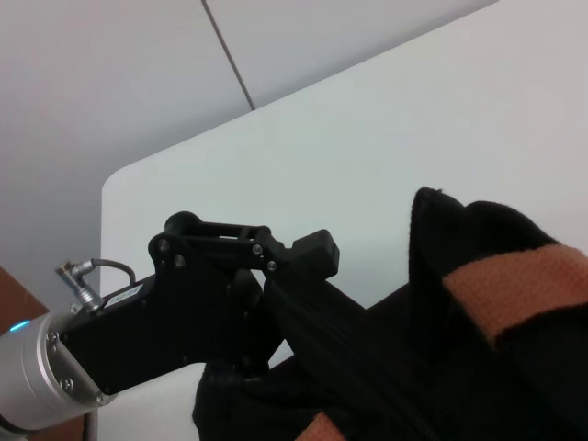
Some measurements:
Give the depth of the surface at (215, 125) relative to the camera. around 65.3 centimeters
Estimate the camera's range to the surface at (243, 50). around 59.9 centimeters
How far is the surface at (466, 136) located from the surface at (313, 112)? around 17.1 centimeters
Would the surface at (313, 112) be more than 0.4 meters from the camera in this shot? yes
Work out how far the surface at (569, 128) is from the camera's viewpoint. around 45.8 centimeters
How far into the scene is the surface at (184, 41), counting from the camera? around 58.1 centimeters
